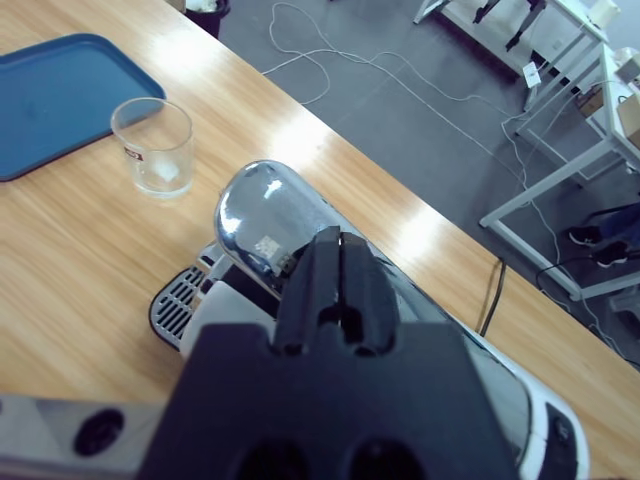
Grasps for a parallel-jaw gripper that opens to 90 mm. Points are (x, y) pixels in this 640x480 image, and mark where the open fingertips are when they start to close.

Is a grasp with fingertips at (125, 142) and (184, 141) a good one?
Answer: No

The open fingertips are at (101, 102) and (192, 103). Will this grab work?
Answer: No

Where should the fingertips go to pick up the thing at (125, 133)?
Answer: [[104, 142], [202, 142]]

